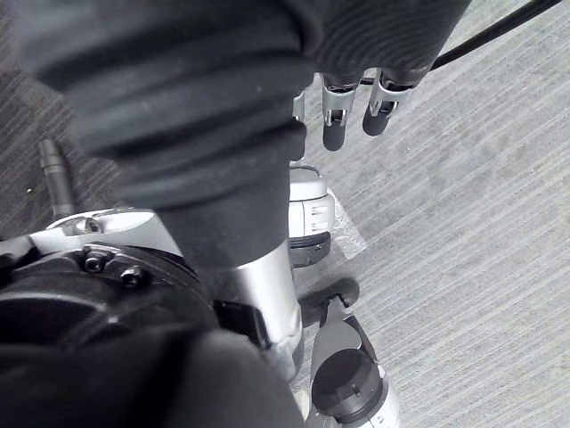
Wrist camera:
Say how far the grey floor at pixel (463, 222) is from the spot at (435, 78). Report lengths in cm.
Close to 30.7 centimetres.

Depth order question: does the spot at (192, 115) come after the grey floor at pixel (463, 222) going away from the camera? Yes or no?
no

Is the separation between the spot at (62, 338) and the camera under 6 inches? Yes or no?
yes

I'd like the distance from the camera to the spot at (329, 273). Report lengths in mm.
631 millimetres, roughly.

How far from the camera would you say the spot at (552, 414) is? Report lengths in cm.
Somewhere near 65.5 centimetres.

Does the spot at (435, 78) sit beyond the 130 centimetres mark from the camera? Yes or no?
no

